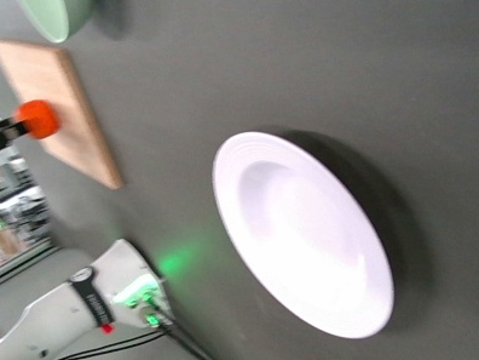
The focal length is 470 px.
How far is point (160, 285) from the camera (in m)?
0.950
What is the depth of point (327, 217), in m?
0.421
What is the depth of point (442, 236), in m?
0.344
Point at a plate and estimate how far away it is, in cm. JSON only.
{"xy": [304, 235], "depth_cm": 46.5}
